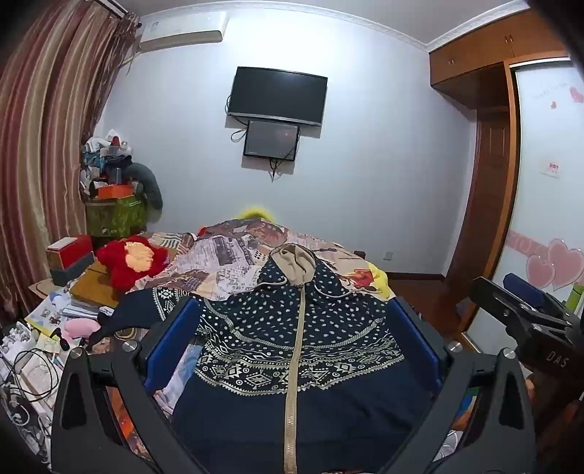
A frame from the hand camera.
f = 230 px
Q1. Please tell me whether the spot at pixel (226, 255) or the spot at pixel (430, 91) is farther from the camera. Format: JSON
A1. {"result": "spot at pixel (430, 91)"}

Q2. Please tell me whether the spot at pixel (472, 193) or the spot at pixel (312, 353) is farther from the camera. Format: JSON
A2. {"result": "spot at pixel (472, 193)"}

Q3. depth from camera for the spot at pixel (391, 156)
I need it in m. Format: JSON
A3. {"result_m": 1.80}

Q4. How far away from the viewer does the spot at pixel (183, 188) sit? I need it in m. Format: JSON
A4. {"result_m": 1.73}

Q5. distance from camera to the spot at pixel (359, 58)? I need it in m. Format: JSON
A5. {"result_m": 1.50}

